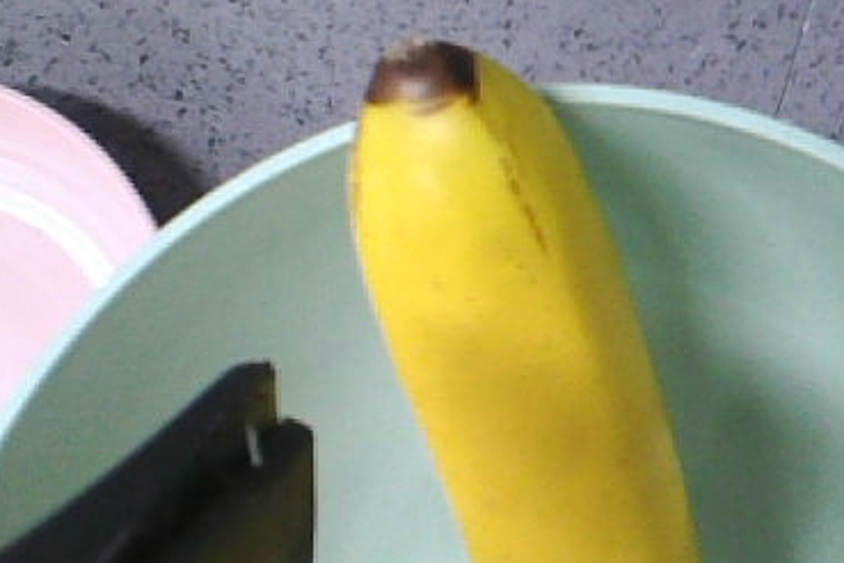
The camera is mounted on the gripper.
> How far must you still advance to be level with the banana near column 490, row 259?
Close to 46 mm.
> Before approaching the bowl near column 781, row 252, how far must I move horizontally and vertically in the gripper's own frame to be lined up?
Shift 35 mm to the right and 21 mm down.
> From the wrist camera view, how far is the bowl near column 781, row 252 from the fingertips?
The bowl near column 781, row 252 is 94 mm away.
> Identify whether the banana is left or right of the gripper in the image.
Pretty sure it's left.
